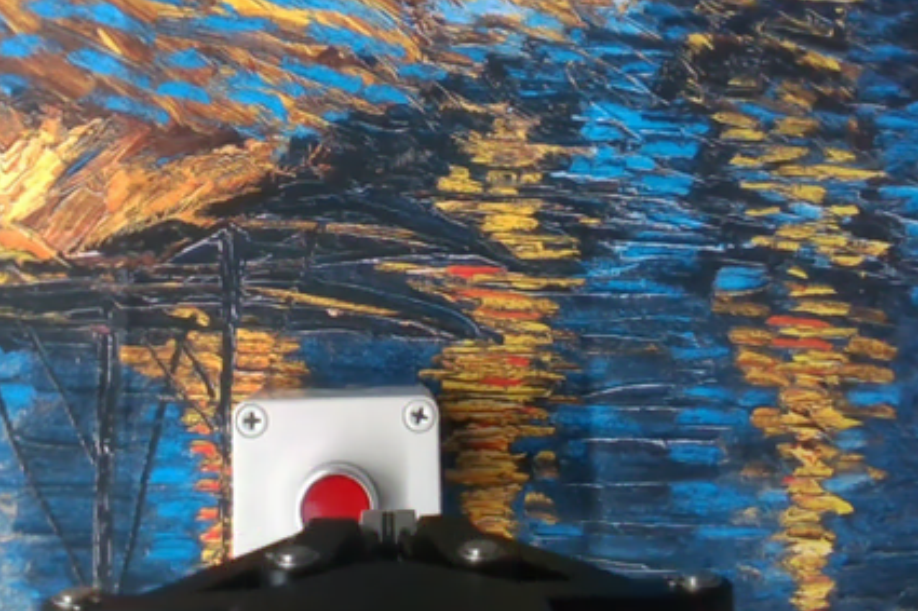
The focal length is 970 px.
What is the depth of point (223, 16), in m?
0.41
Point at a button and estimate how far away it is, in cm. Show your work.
Pixel: (335, 497)
Endpoints: (304, 499), (368, 494)
Span in pixels = √((368 − 304)² + (499 − 494)²) = 64 px
Actual span ≈ 2.1 cm
Distance = focal length × actual span / span in pixels = 970 × 2.1 / 64 = 31.8 cm
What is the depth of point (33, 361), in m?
0.40
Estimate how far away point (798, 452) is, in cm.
40.3
